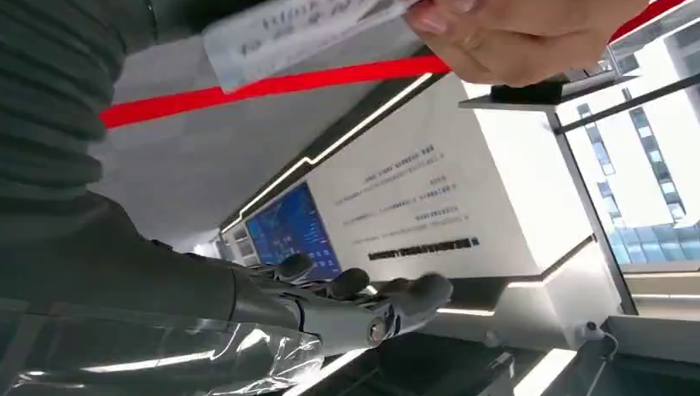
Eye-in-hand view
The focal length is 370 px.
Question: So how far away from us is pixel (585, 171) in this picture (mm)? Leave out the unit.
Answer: 3717

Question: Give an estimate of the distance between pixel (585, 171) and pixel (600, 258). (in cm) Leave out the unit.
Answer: 87.3

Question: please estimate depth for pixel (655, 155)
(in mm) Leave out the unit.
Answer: 3270

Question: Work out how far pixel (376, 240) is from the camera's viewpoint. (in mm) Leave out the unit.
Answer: 4727

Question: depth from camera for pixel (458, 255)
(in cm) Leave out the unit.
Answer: 367.0

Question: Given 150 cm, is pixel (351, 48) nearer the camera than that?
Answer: no

